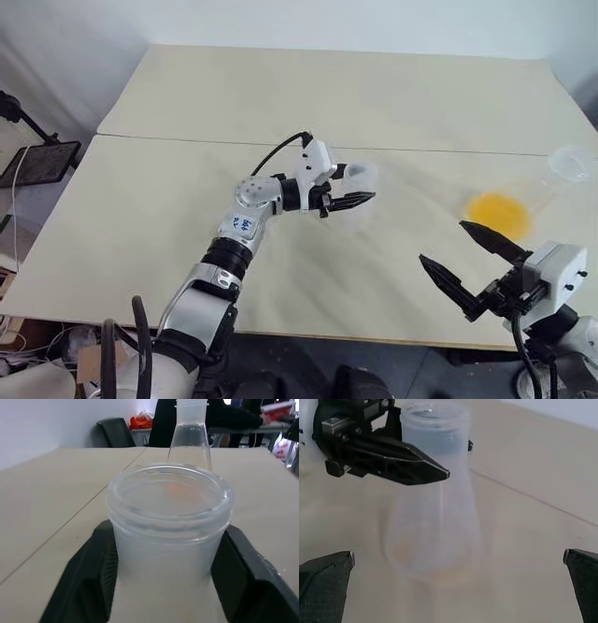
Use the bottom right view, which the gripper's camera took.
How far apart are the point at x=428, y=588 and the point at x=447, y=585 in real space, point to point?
0.015 meters
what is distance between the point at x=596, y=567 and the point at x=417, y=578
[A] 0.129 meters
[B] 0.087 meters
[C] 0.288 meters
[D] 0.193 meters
[D] 0.193 meters
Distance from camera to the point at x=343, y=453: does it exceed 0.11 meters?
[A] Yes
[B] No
[A] Yes
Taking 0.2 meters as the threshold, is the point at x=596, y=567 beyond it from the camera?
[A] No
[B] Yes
[A] No
